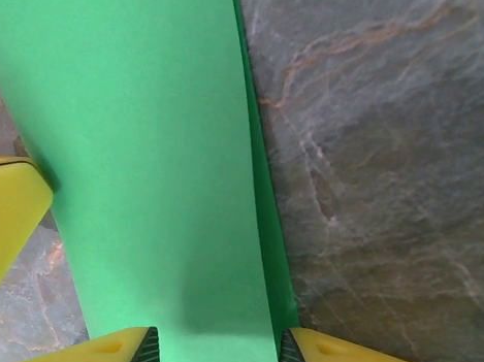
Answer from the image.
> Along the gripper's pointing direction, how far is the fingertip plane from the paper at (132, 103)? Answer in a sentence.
Counting only the direction the gripper points, the paper at (132, 103) is ahead of the jaw tips by 24 millimeters.
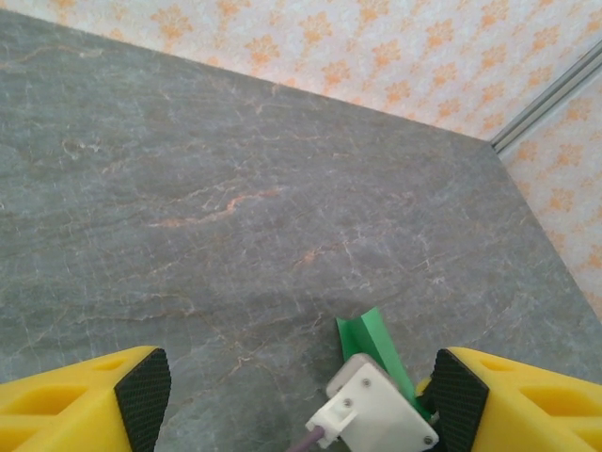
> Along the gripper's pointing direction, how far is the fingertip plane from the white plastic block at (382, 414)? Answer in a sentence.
Counting only the direction the gripper points, the white plastic block at (382, 414) is ahead of the jaw tips by 101 millimeters.
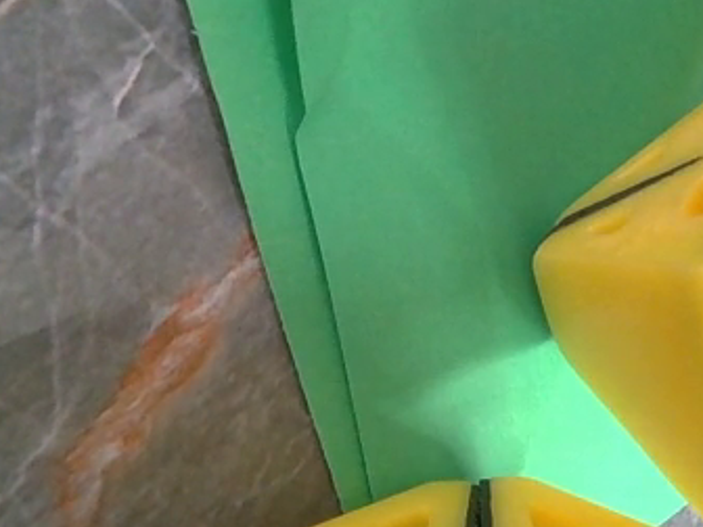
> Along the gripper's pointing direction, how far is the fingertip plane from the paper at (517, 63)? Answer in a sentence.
Counting only the direction the gripper points, the paper at (517, 63) is ahead of the jaw tips by 20 millimeters.
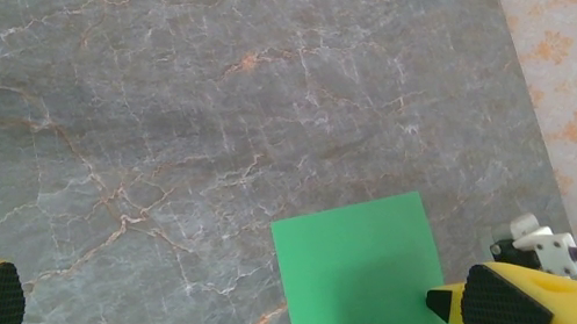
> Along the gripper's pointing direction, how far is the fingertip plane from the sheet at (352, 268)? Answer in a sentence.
Counting only the direction the gripper points, the sheet at (352, 268) is ahead of the jaw tips by 187 millimeters.
